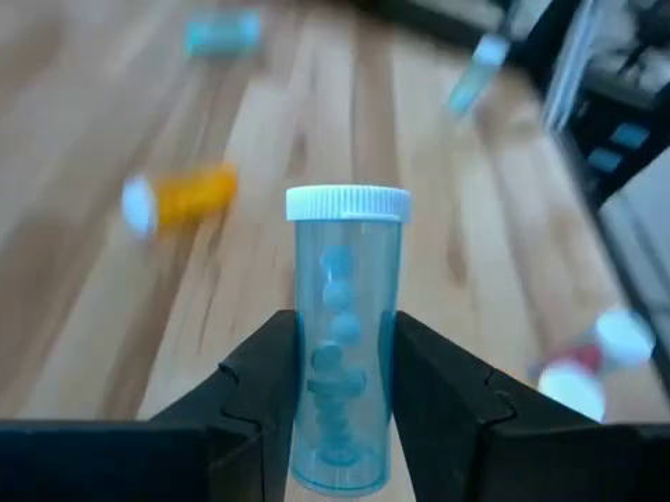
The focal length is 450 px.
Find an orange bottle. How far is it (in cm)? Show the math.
Position in the image: (166, 201)
Edge pixels: (122, 208), (235, 193)
Apparent size = sqrt((235 - 122)^2 + (208 - 193)^2) = 114 px
Physical size: about 6.6 cm
Distance = focal length * physical size / apparent size = 450 * 6.6 / 114 = 26.1 cm
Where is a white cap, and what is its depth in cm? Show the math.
Position in the image: (318, 202)
Edge pixels: (286, 202), (409, 204)
Apparent size = sqrt((409 - 286)^2 + (204 - 202)^2) = 123 px
Physical size: about 2.5 cm
Distance = focal length * physical size / apparent size = 450 * 2.5 / 123 = 9.1 cm
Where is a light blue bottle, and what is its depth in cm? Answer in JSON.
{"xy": [349, 216], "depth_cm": 8.7}
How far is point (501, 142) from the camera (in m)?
0.442
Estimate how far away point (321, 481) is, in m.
0.092
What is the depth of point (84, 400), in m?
0.190
